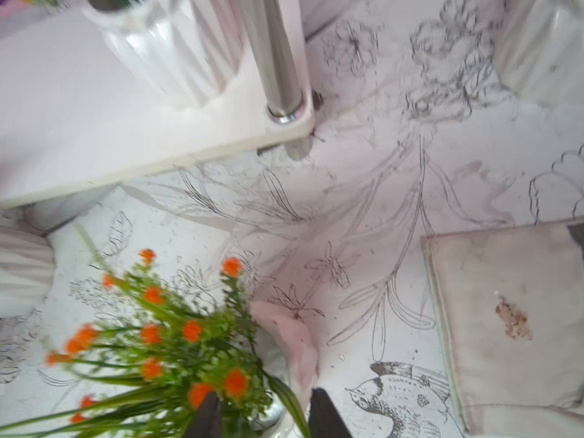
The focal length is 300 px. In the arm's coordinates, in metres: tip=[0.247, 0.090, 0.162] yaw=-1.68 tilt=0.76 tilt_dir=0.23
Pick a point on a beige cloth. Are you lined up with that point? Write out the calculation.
Beige cloth: at (519, 333)
Going straight down, the gripper lands at: (322, 355)
Error right in the picture ≈ 0.136 m
Error up in the picture ≈ 0.019 m
Picture right, in the arm's axes = (cos(yaw), sin(yaw)) = (cos(-1.68), sin(-1.68)) = (-0.109, -0.994)
Picture up, in the arm's axes = (-sin(yaw), cos(yaw)) = (0.994, -0.109)
Move = error right × picture right + error up × picture up = 0.136 × (-0.109, -0.994) + 0.019 × (0.994, -0.109) = (0.004, -0.137) m
New position = tip + move = (0.247, 0.090) + (0.004, -0.137) = (0.251, -0.047) m
Distance to move = √(0.004² + (-0.137)²) = 0.137 m
Lined up (within 0.02 m)? 0.137 ≥ 0.02, so no
